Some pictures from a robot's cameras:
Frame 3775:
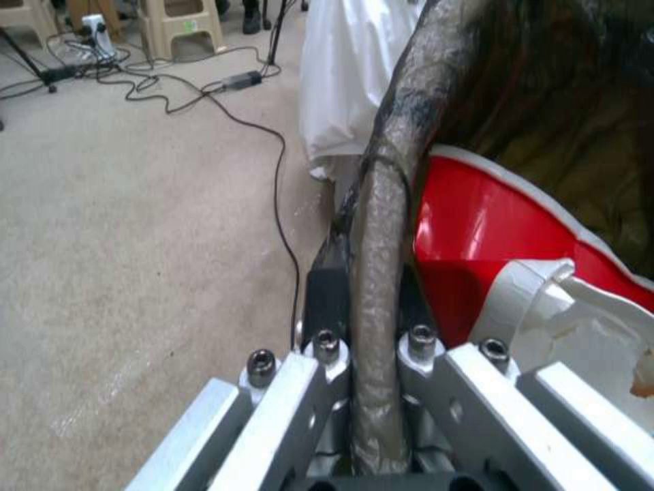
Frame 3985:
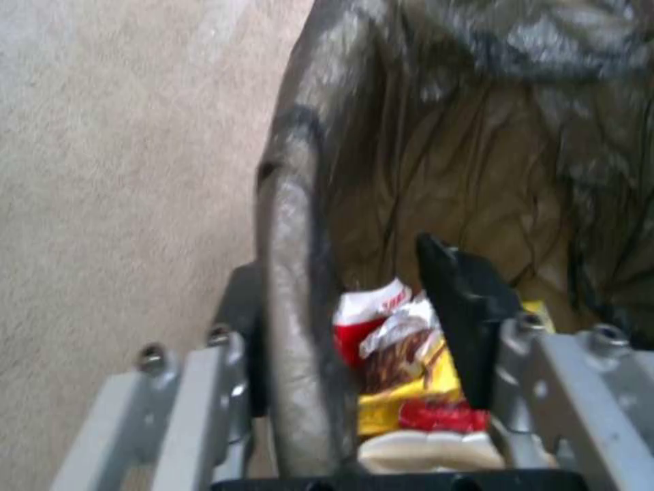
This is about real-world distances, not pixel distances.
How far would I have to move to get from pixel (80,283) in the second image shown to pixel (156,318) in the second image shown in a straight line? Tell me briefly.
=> Around 0.065 meters, point to point.
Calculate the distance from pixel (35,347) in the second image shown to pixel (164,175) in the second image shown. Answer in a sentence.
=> I'd say 0.151 meters.
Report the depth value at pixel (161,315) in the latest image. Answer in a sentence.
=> It's roughly 0.314 meters from the lens.
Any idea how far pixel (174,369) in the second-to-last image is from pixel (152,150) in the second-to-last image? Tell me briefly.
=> approx 0.664 meters
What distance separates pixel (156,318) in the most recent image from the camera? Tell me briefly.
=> Somewhere near 0.312 meters.
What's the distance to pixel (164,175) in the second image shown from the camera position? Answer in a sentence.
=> The depth is 0.330 meters.
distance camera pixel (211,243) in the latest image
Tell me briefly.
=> 0.317 meters from the camera.
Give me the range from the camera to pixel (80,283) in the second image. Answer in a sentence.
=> It's roughly 0.284 meters from the lens.
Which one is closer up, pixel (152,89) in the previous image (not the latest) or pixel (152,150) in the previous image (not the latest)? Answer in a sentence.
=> The nearer one is pixel (152,150) in the previous image (not the latest).
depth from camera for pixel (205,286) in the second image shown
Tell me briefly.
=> Approximately 0.317 meters.
